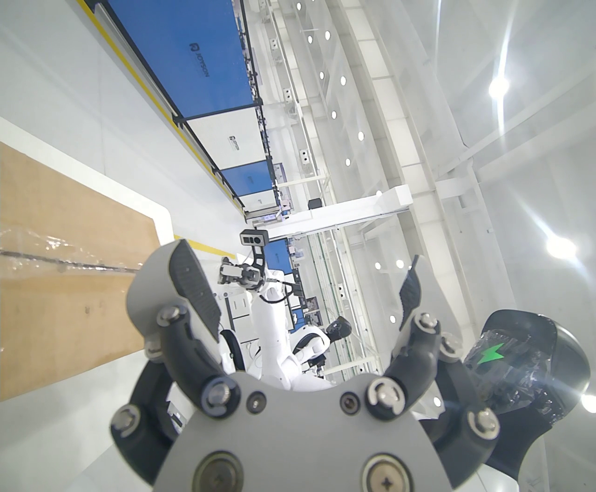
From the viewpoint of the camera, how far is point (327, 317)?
303.22 inches

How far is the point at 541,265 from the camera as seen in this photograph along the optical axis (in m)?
3.77

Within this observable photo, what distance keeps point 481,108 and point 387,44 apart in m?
3.41

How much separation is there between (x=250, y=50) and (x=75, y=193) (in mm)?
2748

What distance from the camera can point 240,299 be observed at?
3.16 meters

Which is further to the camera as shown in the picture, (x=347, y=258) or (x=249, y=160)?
(x=347, y=258)

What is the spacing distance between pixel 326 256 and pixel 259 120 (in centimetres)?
534.5

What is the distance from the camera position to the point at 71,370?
211 mm

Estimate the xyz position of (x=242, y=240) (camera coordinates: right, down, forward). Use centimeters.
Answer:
(-15.6, -1.4, 56.3)

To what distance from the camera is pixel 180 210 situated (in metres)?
2.45

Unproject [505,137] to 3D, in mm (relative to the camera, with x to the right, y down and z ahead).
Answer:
(3867, -2100, 4006)

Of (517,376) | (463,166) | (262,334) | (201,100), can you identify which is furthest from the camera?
(463,166)

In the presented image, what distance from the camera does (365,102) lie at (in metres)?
6.34

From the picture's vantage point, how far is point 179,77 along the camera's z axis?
7.414ft

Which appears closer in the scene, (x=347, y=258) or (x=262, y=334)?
(x=262, y=334)

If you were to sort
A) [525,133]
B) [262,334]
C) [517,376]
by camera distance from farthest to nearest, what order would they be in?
[525,133] > [262,334] > [517,376]

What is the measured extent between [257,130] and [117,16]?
197.2 cm

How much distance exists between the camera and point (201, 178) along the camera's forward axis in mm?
3325

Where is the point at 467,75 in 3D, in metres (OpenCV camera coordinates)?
(3.278, -3.442, 4.170)

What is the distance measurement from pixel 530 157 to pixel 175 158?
18.430ft

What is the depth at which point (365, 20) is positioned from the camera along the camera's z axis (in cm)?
584.8

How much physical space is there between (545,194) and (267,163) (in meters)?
4.95

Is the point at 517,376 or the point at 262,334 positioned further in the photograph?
the point at 262,334
